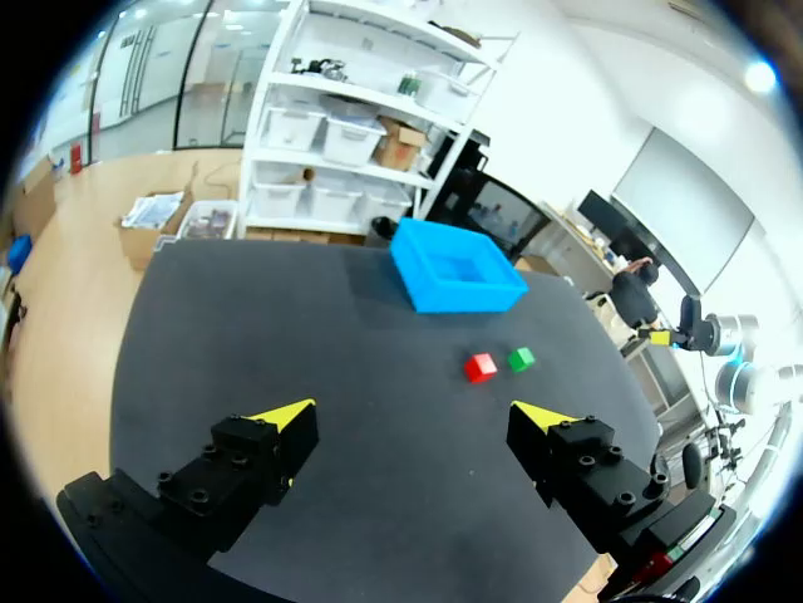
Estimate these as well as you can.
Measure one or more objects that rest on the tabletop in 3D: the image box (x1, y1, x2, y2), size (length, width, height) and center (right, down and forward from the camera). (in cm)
1. red cube: [464, 353, 497, 383]; [3.4, 2.9, 2.9]; [11.0, 9.8, 35.5] cm

